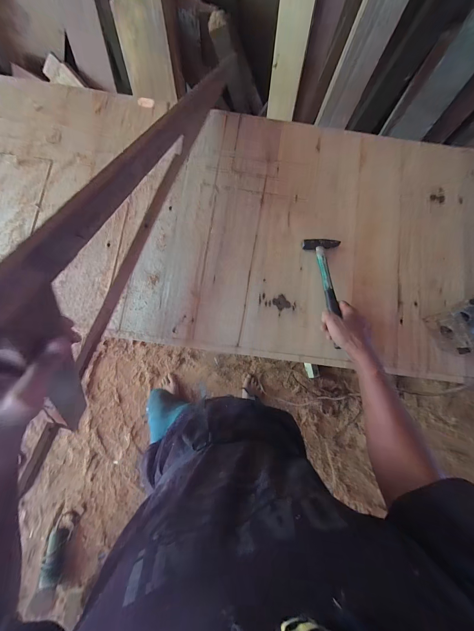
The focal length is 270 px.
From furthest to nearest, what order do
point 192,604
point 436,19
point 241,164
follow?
1. point 436,19
2. point 241,164
3. point 192,604

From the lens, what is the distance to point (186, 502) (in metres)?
0.277

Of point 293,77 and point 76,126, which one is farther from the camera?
point 293,77

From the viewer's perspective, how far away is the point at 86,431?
1209 mm

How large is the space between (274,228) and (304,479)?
528 mm

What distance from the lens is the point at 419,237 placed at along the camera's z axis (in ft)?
2.151

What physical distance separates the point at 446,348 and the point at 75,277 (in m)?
0.843

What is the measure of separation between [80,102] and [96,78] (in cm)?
62.6

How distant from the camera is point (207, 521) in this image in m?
0.251

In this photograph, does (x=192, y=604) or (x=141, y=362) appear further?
(x=141, y=362)

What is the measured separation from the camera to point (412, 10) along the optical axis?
86.8cm

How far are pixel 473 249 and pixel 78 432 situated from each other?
1559mm

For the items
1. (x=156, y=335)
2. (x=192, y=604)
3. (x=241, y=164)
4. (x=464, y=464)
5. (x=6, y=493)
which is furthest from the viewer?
(x=464, y=464)

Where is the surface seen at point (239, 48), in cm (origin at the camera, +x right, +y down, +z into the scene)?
(1.2, -106.3, 106.4)

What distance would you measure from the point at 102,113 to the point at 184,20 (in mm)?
628

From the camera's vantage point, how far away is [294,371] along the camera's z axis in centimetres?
134.6

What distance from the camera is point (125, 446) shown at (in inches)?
47.90

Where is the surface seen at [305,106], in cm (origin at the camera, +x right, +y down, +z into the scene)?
(25.3, -77.9, 99.4)

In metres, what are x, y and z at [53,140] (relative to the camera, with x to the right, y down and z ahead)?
(-0.432, -0.411, 0.629)

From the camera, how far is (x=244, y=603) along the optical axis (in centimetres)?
17.6

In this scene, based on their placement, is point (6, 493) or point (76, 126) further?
point (76, 126)

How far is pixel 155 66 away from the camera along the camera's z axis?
3.161 feet

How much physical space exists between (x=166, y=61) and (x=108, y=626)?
4.494 ft
